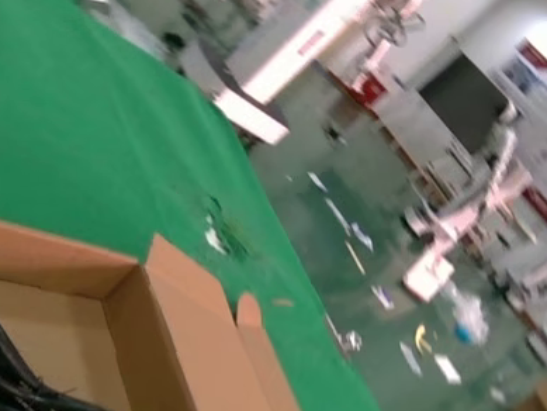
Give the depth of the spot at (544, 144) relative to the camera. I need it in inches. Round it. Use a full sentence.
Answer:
Along the camera's viewing axis, the spot at (544, 144) is 238 inches out.
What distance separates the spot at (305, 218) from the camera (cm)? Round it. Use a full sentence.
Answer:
Along the camera's viewing axis, the spot at (305, 218) is 354 centimetres out.
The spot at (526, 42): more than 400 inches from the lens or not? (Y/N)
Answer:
N
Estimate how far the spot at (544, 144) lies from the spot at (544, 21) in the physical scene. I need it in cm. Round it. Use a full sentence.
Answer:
The 3D distance between the spot at (544, 21) and the spot at (544, 144) comes to 136 centimetres.
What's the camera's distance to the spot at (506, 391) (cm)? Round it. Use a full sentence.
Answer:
Measured from the camera, the spot at (506, 391) is 426 centimetres away.
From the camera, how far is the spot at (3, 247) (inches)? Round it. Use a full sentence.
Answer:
Relative to the camera, the spot at (3, 247) sits at a depth of 15 inches.
